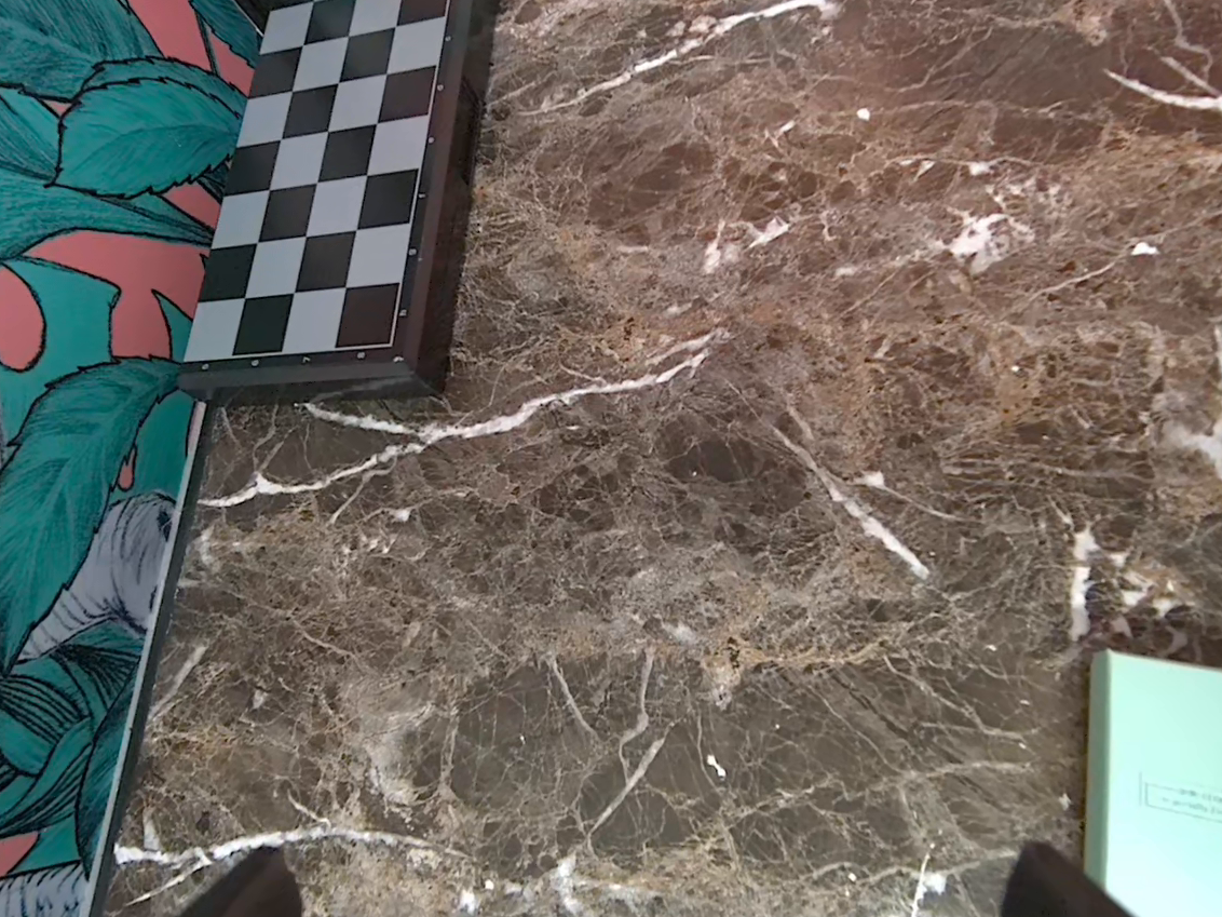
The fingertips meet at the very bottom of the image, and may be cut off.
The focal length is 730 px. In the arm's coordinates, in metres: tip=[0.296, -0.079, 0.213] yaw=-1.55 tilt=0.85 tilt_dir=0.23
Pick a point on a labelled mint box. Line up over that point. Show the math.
Labelled mint box: at (1195, 821)
Going straight down, the gripper lands at: (765, 804)
Offset right in the image ≈ 0.132 m
Offset up in the image ≈ -0.003 m
Image right, in the arm's axes = (cos(yaw), sin(yaw)) = (cos(-1.55), sin(-1.55)) = (0.021, -1.000)
Image up, in the arm's axes = (-sin(yaw), cos(yaw)) = (1.000, 0.021)
Move = offset right × image right + offset up × image up = 0.132 × (0.021, -1.000) + (-0.003) × (1.000, 0.021) = (0.000, -0.132) m
New position = tip + move = (0.296, -0.079) + (0.000, -0.132) = (0.296, -0.211) m
Distance to move = √(0.000² + (-0.132)²) = 0.132 m
Already lined up (within 0.02 m)? 0.132 ≥ 0.02, so no
